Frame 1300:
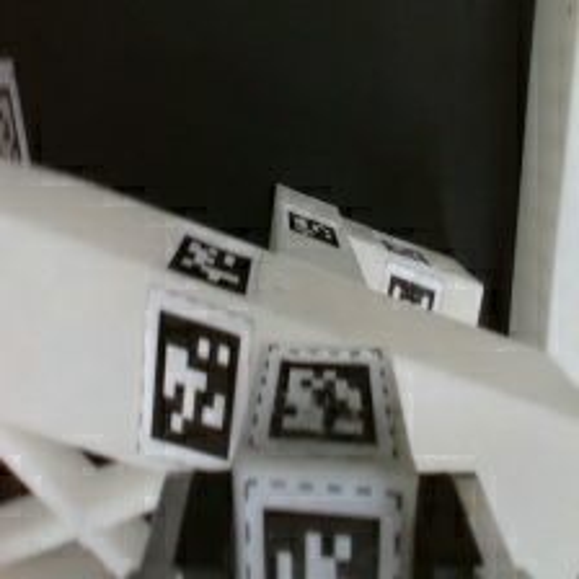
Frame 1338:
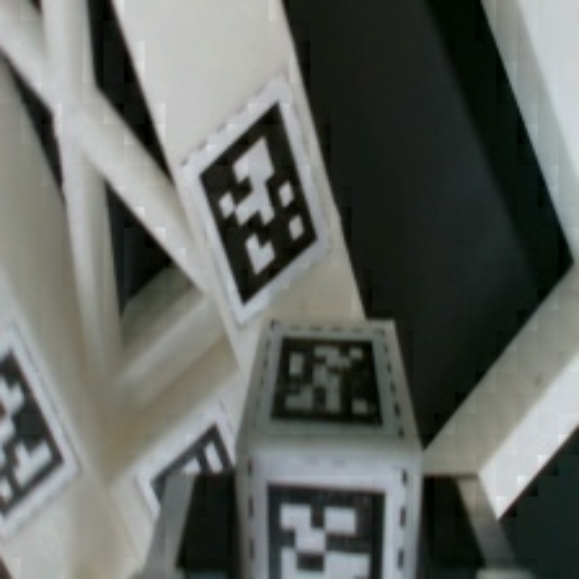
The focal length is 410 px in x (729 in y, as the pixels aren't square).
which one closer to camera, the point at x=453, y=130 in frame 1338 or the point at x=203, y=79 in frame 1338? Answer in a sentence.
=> The point at x=203, y=79 in frame 1338 is closest.
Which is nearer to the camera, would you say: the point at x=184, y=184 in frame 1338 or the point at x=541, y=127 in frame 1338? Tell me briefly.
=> Going with the point at x=184, y=184 in frame 1338.
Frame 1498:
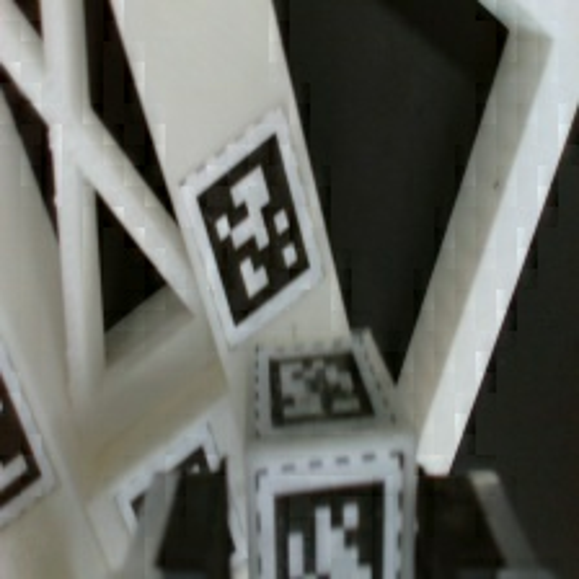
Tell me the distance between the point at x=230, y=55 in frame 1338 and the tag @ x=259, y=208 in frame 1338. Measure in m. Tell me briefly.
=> approx 0.02 metres
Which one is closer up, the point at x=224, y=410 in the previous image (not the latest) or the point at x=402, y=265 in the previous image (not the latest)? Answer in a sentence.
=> That's the point at x=224, y=410 in the previous image (not the latest).
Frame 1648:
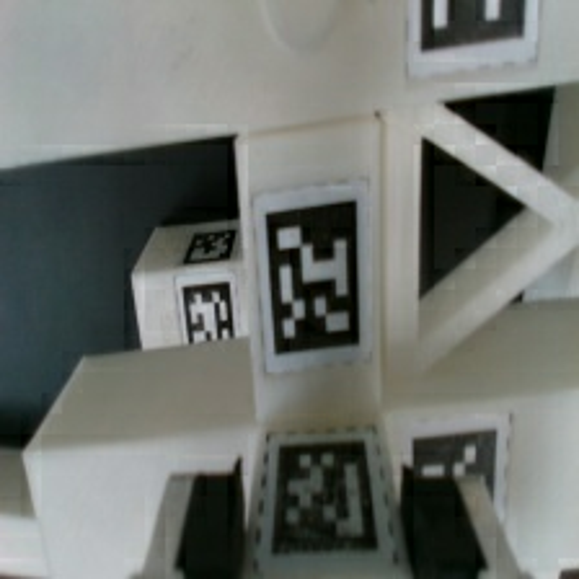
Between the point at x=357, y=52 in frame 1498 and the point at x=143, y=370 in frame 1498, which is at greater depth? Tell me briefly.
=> The point at x=357, y=52 in frame 1498, I'd say.
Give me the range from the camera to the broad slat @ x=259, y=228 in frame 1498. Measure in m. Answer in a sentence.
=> The camera is 0.09 metres from the broad slat @ x=259, y=228 in frame 1498.
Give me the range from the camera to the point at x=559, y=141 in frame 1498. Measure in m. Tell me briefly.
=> Roughly 0.17 metres from the viewpoint.
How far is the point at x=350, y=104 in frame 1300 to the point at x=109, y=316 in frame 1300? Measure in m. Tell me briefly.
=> Straight line: 0.12 metres.
